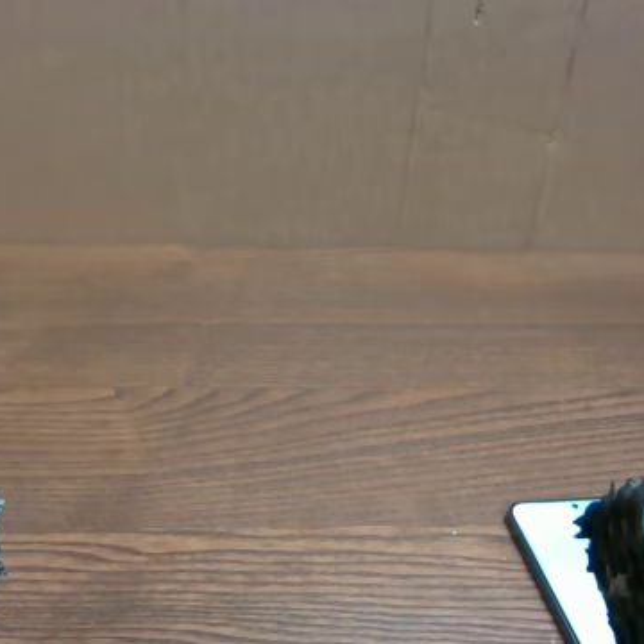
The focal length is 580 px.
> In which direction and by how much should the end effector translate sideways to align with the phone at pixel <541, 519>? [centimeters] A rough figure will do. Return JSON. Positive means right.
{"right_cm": 14}
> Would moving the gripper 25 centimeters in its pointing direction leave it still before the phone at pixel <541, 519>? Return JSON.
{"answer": false}
